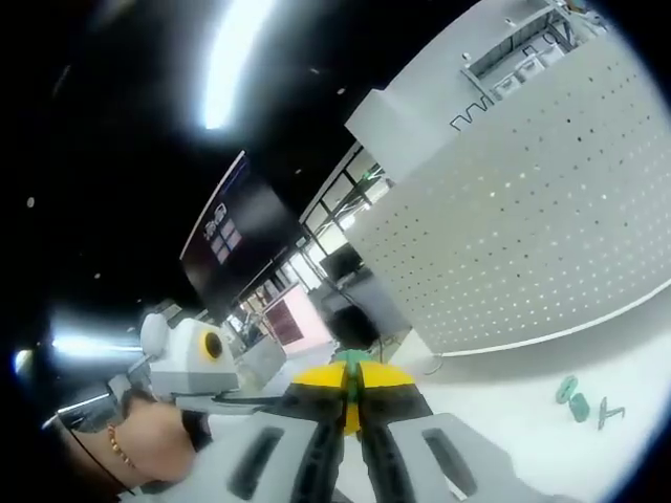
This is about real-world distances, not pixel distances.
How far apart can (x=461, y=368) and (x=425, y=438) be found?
44.3 cm

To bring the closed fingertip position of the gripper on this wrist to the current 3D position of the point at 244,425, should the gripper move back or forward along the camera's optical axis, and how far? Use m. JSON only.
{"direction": "back", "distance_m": 0.081}

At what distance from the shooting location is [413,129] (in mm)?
2382

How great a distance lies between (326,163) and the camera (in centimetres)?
377.7

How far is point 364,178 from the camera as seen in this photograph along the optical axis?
402.1 cm

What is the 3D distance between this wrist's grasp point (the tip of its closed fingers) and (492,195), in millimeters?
255

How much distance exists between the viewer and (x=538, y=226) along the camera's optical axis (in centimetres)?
21.6

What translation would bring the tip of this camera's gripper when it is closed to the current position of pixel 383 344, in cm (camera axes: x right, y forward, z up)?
(40.3, 244.7, -101.9)

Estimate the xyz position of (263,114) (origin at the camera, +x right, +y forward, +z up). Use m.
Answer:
(-0.939, 1.926, 1.558)

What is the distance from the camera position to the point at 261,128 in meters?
2.11

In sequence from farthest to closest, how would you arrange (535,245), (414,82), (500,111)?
(414,82), (535,245), (500,111)

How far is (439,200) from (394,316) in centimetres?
255.0

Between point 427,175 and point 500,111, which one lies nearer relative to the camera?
point 500,111

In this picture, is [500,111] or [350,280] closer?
[500,111]

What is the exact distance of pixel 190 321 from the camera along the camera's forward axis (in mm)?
142

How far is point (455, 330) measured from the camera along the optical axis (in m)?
0.40

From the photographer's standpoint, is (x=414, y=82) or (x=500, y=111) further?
(x=414, y=82)

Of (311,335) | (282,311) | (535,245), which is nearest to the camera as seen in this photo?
(535,245)

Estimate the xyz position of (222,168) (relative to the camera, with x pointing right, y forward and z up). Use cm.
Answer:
(-159.4, 229.8, 112.1)

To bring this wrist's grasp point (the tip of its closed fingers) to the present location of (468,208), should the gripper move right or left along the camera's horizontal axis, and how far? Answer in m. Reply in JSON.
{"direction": "right", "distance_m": 0.157}

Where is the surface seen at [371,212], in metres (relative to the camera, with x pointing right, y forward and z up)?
(0.040, 0.397, 0.082)

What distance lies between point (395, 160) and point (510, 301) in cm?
276.3

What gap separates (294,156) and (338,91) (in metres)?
1.23

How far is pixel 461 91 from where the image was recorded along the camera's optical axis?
1816mm

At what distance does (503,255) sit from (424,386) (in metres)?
0.33

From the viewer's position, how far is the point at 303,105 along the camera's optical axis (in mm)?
2125

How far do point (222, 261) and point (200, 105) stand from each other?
1755mm
